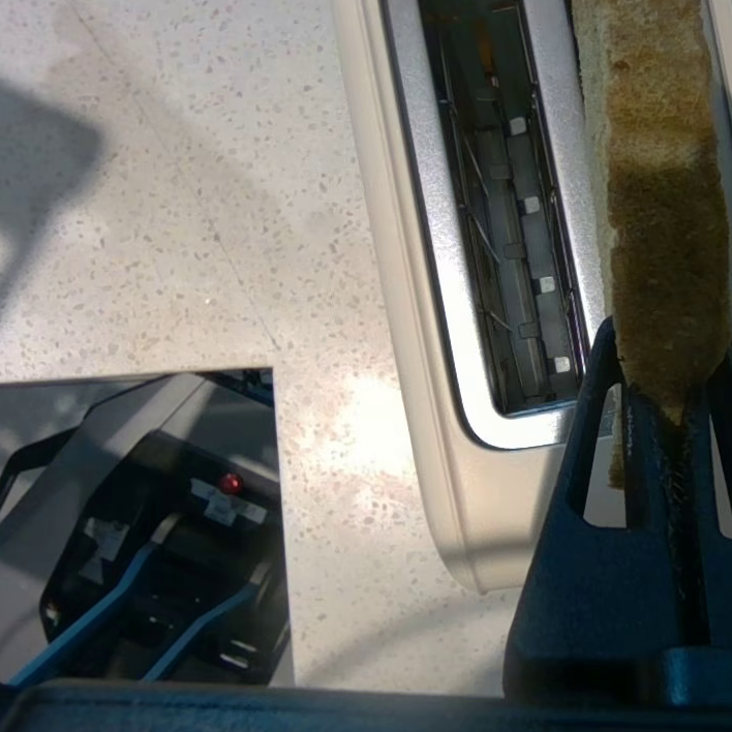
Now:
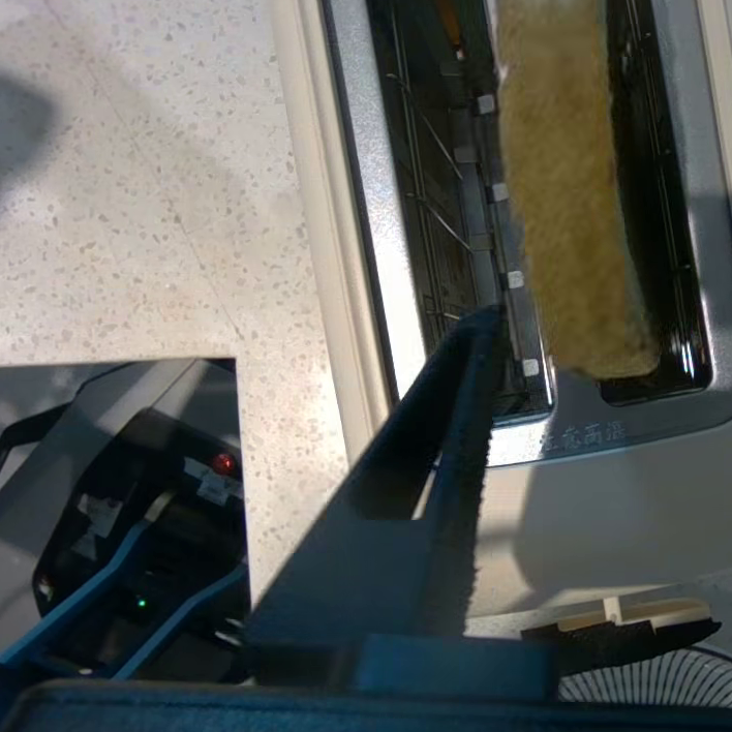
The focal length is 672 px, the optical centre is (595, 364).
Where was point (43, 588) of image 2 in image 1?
[50, 613]
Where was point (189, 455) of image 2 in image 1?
[196, 476]
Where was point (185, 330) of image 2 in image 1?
[224, 342]
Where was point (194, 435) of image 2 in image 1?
[202, 456]
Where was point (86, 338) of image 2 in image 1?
[131, 351]
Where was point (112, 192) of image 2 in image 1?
[155, 214]
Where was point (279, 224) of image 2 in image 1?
[313, 241]
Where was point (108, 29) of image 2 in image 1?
[152, 63]
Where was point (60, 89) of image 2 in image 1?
[108, 119]
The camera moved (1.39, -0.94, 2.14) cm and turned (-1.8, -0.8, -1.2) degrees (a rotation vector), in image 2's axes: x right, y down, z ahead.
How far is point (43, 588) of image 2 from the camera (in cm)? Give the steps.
In image 1: (50, 613)
Lens distortion: small
With the camera's turn undone = (50, 613) rotated by (1.8, 0.8, 1.2) degrees = (66, 576)
Shift in x = 66 − 43 = 23 px
Pixels from centre = 66 − 595 = -529 px
Depth = (focal length × move right − pixels from centre × move ahead) ÷ shift = (672 × 1.39 − (-529) × 2.14) ÷ 23 = (934.08 − (-1132.06)) ÷ 23 = 2066.14 ÷ 23 = 89.8 cm
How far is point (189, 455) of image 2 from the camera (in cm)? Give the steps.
In image 1: (196, 476)
Lens distortion: small
With the camera's turn undone = (196, 476) rotated by (1.8, 0.8, 1.2) degrees = (208, 445)
Shift in x = 208 − 189 = 19 px
Pixels from centre = 208 − 595 = -387 px
Depth = (focal length × move right − pixels from centre × move ahead) ÷ shift = (672 × 1.39 − (-387) × 2.14) ÷ 19 = (934.08 − (-828.18)) ÷ 19 = 1762.26 ÷ 19 = 92.8 cm
